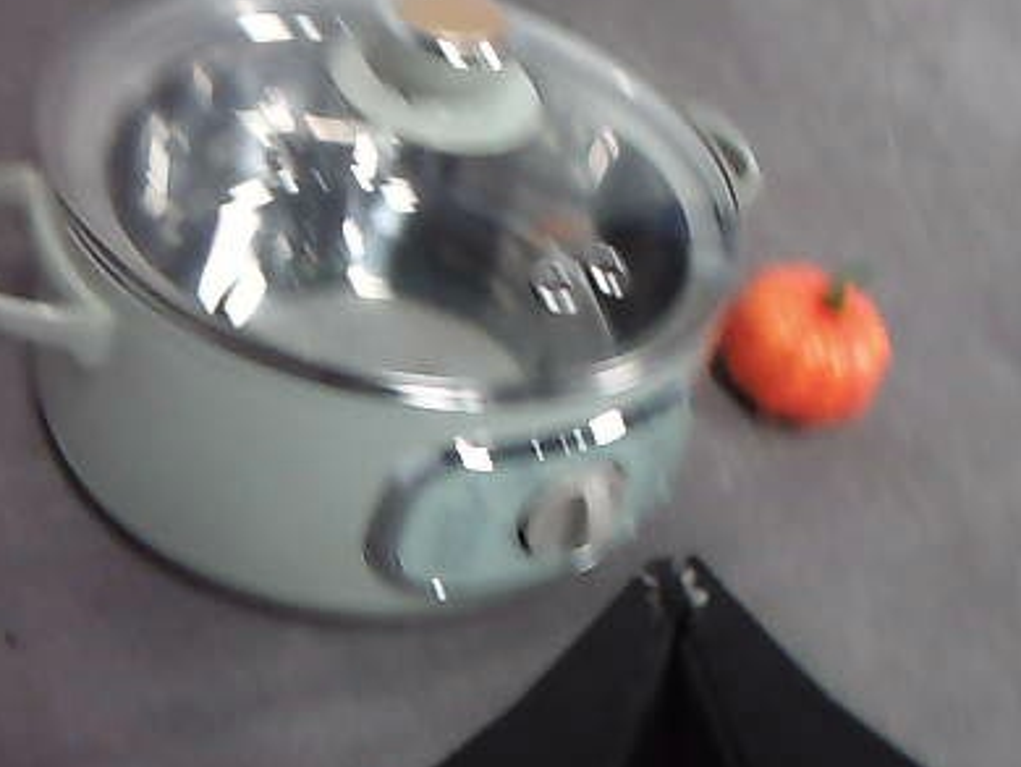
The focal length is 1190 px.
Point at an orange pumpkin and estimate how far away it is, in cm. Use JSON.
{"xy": [802, 341], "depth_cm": 56.2}
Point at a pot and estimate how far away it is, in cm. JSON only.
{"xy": [388, 257], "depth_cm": 52.9}
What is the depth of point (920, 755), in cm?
47.3
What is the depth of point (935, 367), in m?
0.656
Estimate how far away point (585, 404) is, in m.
0.368
